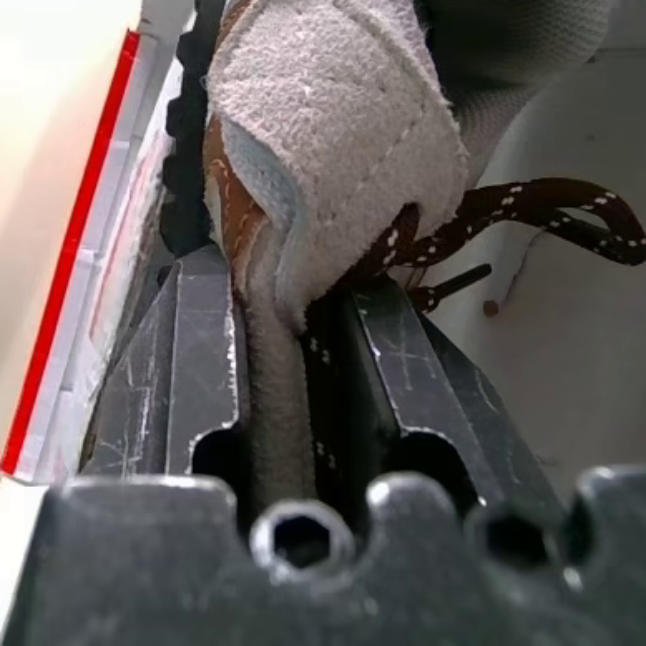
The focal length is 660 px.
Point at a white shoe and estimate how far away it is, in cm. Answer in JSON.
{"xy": [369, 100], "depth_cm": 6.9}
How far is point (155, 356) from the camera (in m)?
0.069
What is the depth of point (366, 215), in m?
0.071
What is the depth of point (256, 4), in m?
0.077
